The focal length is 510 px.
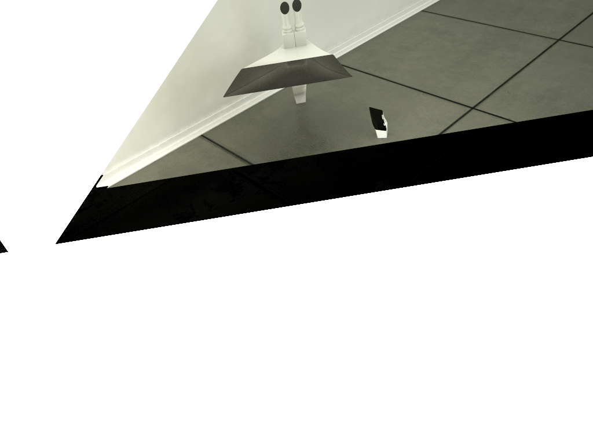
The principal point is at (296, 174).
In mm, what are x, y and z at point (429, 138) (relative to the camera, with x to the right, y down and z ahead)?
(431, -117, 1660)

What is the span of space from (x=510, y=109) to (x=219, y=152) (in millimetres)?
897

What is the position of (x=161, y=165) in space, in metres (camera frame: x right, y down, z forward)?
(-0.41, -0.03, 1.54)

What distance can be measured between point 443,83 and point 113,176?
111 cm

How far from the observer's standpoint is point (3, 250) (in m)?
1.47

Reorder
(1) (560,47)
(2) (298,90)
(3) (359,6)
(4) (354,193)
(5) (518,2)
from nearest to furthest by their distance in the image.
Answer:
(4) (354,193), (2) (298,90), (1) (560,47), (3) (359,6), (5) (518,2)

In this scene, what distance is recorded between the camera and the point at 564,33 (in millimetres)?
1909

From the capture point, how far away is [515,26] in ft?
6.59

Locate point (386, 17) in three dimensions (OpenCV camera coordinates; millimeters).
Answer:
(377, -657, 2141)

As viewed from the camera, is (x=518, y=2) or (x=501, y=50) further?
(x=518, y=2)

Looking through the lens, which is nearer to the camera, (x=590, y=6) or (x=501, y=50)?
(x=501, y=50)

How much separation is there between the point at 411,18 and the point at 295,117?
86cm

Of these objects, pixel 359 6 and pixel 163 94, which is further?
pixel 359 6

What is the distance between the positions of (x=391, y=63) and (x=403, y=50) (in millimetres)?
112

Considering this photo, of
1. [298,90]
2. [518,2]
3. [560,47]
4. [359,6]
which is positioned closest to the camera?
[298,90]

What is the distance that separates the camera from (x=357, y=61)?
76.0 inches

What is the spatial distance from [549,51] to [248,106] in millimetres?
1084

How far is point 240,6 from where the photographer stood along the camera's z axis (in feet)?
5.26

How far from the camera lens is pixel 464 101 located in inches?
63.9

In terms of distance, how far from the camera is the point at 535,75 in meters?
1.70

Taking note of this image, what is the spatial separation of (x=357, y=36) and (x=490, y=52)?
51 centimetres

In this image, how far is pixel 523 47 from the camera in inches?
73.2

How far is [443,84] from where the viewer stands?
5.65 feet
